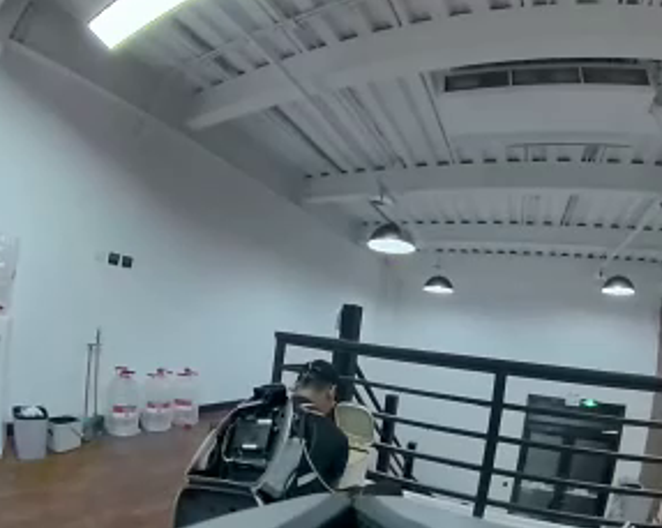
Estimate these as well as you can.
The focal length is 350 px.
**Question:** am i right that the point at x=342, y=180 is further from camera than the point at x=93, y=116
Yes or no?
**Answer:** yes

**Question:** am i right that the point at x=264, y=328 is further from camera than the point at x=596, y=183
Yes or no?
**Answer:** yes

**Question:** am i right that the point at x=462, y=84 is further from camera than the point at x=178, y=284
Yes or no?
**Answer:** no

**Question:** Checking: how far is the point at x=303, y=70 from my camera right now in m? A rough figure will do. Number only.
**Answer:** 3.2

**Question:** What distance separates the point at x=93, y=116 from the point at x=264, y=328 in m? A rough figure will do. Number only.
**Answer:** 3.5

